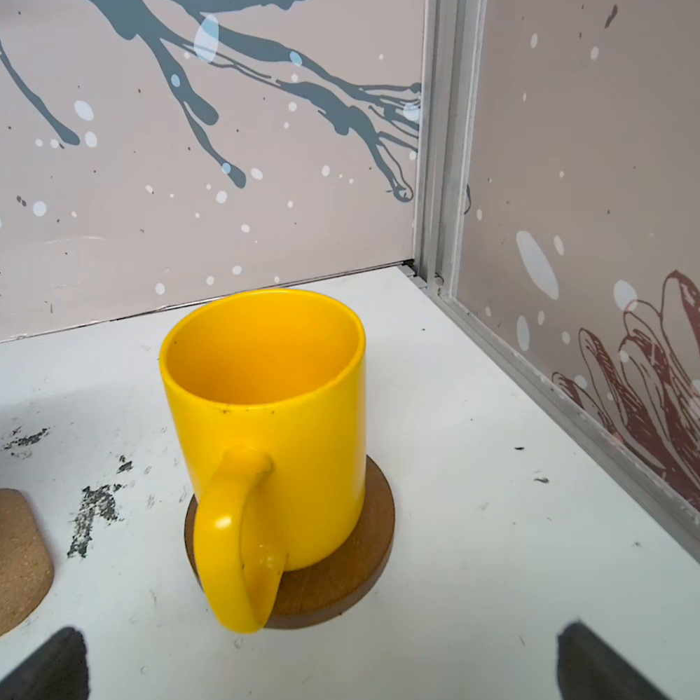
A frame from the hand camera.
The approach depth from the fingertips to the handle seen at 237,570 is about 1.7 inches.
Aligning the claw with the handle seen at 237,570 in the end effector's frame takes 1.0 inches left and 1.0 inches down.
